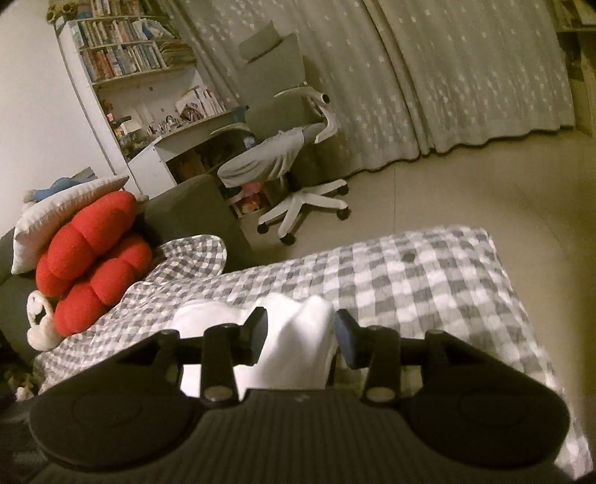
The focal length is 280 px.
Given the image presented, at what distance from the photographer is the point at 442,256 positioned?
0.782ft

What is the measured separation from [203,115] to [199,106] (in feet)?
0.247

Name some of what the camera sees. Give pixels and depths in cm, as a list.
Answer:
- bookshelf (123, 56): 107.5 cm
- white office chair (300, 198): 139.8 cm
- checked cover (428, 283): 22.0 cm

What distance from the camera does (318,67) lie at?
53.49 inches

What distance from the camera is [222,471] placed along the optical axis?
0.114 ft

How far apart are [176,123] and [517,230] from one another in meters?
1.876

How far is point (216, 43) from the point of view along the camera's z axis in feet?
4.670

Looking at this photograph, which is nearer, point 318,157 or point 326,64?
point 326,64

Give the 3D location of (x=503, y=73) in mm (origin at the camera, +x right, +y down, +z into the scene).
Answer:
(1154, -983, 991)

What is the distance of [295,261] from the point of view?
36.7 centimetres

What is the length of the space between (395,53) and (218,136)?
121.7 cm

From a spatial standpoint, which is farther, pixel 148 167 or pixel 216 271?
pixel 148 167

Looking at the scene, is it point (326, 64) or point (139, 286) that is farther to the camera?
point (326, 64)

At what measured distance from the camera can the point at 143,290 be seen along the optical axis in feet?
1.690

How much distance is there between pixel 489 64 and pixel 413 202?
0.996m

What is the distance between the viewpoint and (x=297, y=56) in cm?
111.4

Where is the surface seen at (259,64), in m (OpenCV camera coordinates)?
(-0.224, -1.030, 1.296)

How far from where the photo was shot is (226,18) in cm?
129.4
